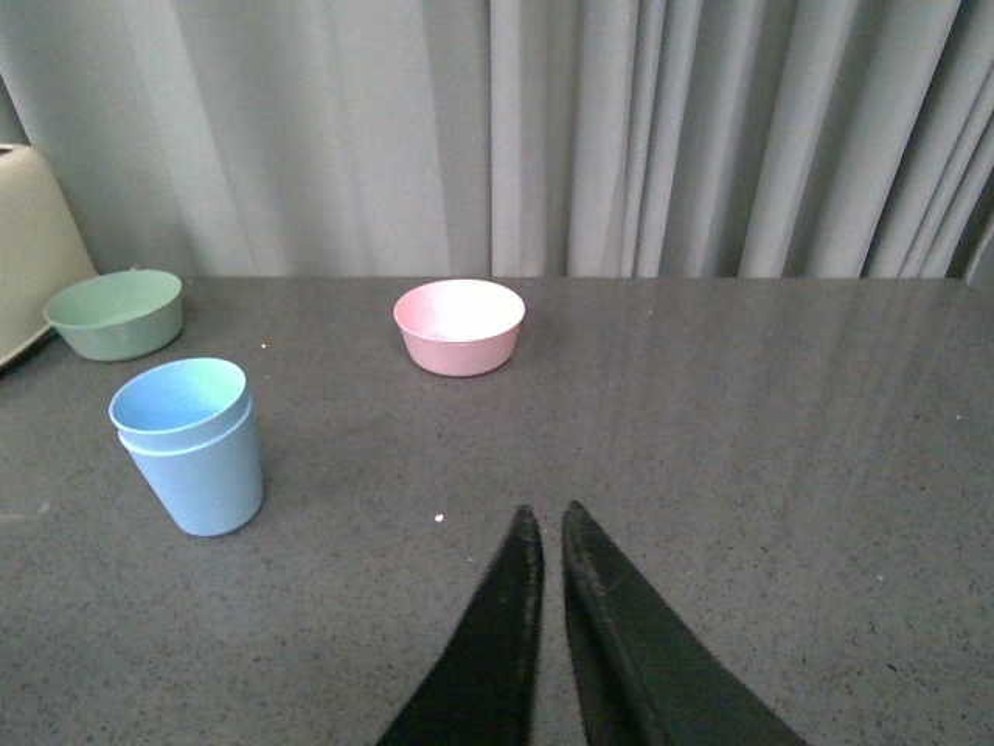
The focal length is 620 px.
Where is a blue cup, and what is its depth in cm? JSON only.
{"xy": [188, 439], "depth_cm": 34.7}
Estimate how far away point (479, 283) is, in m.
0.625
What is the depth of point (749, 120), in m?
0.665
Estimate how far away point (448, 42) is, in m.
0.605
